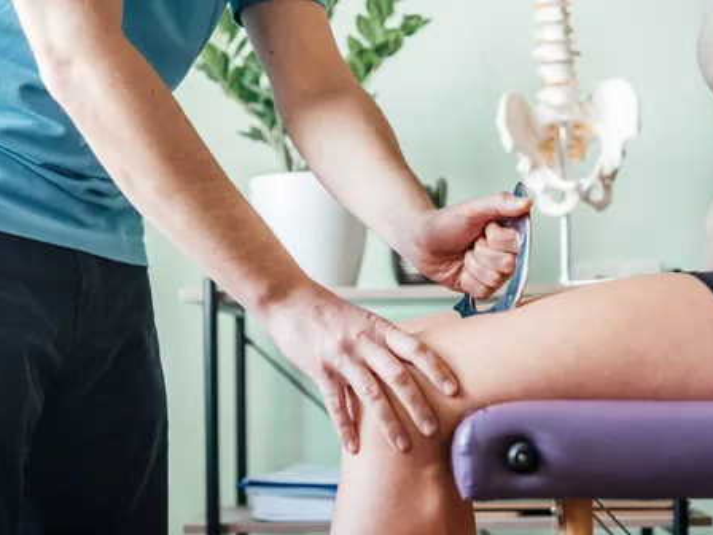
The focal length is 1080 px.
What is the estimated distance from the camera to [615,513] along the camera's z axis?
1682mm

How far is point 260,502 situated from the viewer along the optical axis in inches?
68.7

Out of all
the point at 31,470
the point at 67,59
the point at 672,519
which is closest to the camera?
the point at 67,59

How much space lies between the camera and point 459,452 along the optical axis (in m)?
0.74

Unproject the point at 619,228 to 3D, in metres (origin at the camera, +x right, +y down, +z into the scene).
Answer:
(0.50, -0.07, 2.02)

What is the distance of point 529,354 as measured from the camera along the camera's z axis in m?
0.79

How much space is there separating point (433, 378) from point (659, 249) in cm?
137

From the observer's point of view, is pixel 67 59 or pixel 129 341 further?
pixel 129 341

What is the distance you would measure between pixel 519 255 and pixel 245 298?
212 mm

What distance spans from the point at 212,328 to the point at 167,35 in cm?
78

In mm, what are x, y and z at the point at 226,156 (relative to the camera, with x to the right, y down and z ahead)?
(-251, -215, 2114)

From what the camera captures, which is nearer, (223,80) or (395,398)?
(395,398)

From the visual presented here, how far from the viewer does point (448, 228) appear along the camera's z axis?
2.91 feet

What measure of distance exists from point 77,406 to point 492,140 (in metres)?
1.21

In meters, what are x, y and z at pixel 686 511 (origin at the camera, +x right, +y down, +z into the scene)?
(0.51, 0.37, 1.64)

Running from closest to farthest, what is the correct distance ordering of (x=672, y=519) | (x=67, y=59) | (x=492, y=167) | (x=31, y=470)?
(x=67, y=59)
(x=31, y=470)
(x=672, y=519)
(x=492, y=167)

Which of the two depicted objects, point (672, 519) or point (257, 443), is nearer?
point (672, 519)

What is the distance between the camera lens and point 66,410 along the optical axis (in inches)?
39.5

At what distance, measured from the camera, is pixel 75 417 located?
1.01 metres

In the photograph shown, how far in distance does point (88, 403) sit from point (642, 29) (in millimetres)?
1413

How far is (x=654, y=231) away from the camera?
6.64 feet

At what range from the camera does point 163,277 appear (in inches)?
83.5

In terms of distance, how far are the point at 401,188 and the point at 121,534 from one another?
16.9 inches
